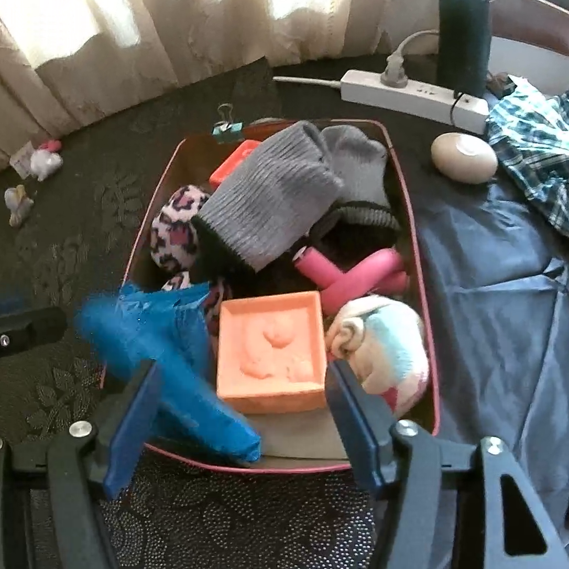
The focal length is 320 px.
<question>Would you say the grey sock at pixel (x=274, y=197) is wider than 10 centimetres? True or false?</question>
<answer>false</answer>
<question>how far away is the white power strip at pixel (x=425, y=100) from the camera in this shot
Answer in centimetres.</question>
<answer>27.9 centimetres</answer>
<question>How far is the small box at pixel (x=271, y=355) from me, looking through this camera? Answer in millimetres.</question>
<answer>154 millimetres</answer>
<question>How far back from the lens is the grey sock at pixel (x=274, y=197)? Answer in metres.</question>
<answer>0.161 metres</answer>
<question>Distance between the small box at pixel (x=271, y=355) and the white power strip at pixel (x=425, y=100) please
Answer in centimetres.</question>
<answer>33.4 centimetres</answer>
